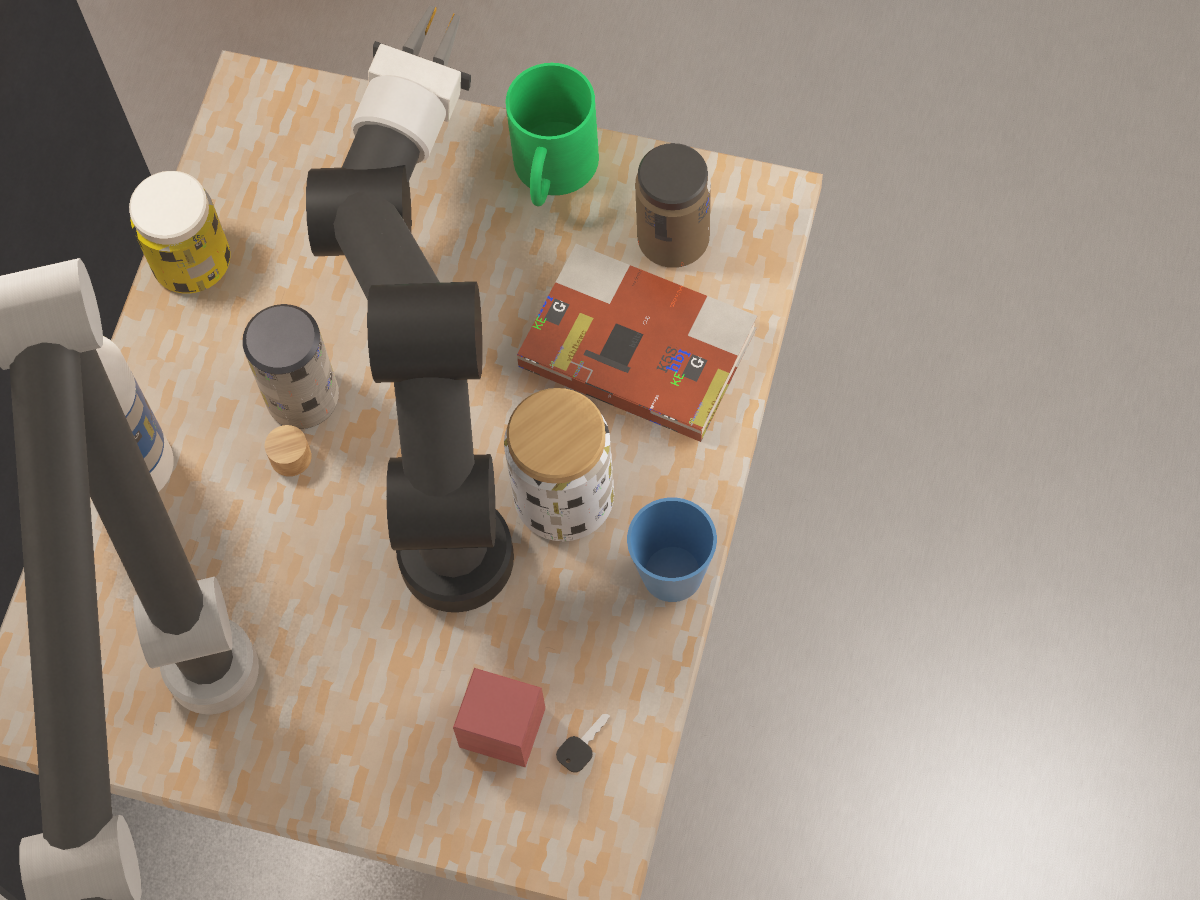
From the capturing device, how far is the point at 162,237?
1.969m

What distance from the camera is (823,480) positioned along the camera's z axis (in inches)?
116.64

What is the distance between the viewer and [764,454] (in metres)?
2.981

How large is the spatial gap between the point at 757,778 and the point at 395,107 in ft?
3.857

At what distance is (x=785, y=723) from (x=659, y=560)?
94.4 centimetres

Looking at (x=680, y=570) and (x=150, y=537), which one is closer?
(x=150, y=537)

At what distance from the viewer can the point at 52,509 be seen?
1460mm

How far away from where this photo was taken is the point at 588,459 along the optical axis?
183.2 cm

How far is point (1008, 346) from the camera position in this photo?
3031mm

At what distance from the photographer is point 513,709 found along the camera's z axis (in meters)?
1.834

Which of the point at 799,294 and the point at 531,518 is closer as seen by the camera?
the point at 531,518

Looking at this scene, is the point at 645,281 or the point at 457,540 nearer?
the point at 457,540

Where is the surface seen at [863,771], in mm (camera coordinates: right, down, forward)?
(328, 400, 2805)

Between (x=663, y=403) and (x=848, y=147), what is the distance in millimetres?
1280

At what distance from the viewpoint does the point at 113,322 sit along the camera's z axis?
2.468 meters

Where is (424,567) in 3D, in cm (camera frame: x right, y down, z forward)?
(-14.9, 10.0, 191.3)

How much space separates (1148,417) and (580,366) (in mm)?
1236
